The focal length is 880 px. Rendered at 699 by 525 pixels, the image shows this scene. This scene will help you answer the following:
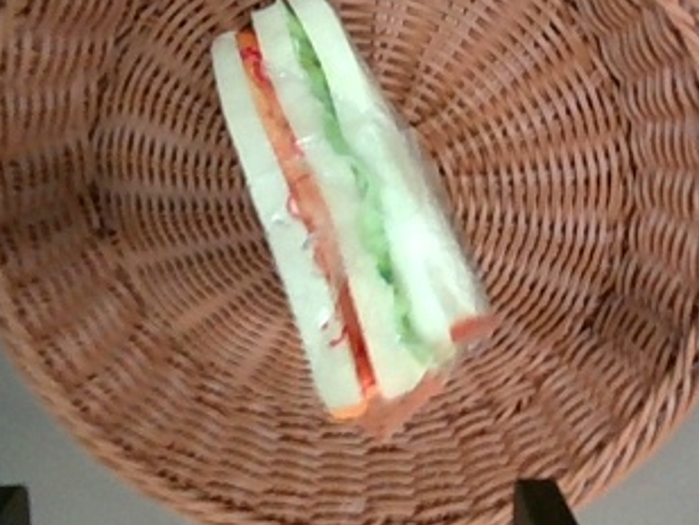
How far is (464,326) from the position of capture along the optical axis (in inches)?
10.70

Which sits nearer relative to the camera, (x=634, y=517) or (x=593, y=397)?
(x=593, y=397)

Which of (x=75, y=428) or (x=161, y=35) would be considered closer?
(x=161, y=35)

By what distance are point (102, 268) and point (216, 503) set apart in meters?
0.109

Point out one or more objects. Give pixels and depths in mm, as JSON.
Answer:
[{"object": "reddish-brown wicker basket", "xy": [620, 98], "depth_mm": 327}, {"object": "sandwich", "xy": [342, 222], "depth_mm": 271}]

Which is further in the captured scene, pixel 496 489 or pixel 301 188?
pixel 496 489

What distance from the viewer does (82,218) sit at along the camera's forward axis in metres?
0.371

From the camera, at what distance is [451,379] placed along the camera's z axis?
0.379m

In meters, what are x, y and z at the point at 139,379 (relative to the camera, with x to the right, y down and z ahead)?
(-0.089, 0.049, 0.382)

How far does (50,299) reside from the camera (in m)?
0.362

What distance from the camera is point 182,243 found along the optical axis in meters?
0.372

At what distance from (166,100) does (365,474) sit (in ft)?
0.579

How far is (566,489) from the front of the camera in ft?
1.108

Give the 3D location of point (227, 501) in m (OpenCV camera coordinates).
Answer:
(-0.050, 0.098, 0.374)

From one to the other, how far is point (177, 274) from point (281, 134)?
0.111 metres

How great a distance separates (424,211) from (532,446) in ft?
0.437

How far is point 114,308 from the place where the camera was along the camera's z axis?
0.382 meters

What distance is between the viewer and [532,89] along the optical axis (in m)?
0.327
